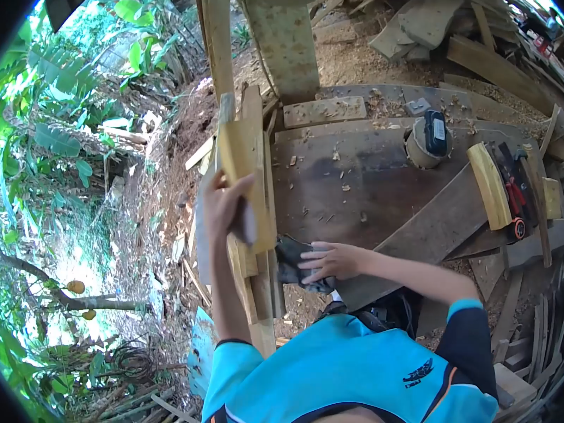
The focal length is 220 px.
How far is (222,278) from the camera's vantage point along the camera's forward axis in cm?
32.6

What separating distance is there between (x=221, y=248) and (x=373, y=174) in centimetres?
37.1

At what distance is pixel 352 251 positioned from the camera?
40.3cm

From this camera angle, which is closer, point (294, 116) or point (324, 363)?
point (324, 363)

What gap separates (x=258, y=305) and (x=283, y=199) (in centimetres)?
25.9

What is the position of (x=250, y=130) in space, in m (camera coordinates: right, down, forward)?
(-0.082, -0.204, 0.518)

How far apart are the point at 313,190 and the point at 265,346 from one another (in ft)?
1.301

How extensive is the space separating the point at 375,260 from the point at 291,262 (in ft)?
0.621

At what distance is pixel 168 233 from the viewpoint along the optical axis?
9.921ft

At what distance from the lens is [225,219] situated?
318 mm

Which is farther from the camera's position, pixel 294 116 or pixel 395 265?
pixel 294 116

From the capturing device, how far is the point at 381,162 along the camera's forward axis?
46.9cm

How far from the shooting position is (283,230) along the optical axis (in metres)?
0.517

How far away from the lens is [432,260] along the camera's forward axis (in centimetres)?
38.4

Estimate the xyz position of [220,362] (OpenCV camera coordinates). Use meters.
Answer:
(-0.098, 0.227, 0.261)

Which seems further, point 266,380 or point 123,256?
point 123,256

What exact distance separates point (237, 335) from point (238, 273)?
14.8 centimetres

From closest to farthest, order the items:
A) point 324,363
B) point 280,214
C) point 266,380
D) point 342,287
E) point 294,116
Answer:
point 266,380, point 324,363, point 342,287, point 280,214, point 294,116

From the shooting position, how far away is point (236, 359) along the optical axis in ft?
0.872

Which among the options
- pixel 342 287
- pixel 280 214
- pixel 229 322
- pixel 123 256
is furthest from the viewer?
pixel 123 256

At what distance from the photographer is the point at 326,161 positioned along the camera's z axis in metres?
0.508

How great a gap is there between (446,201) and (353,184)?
23.0cm

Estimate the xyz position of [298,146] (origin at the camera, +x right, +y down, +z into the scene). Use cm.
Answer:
(3.9, -16.3, 53.1)
